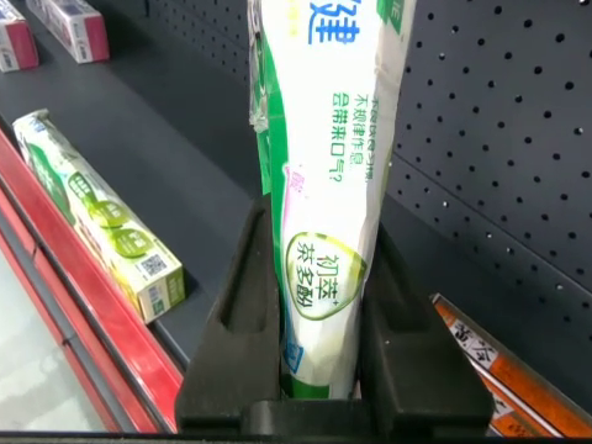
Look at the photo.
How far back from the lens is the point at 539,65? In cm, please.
30.4 centimetres
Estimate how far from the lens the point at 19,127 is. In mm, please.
343 millimetres
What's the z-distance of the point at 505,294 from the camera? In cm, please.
39.1 centimetres
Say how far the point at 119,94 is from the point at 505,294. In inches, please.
18.2 inches
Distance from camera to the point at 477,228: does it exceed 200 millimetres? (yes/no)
Yes
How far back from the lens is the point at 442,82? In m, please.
0.358 metres
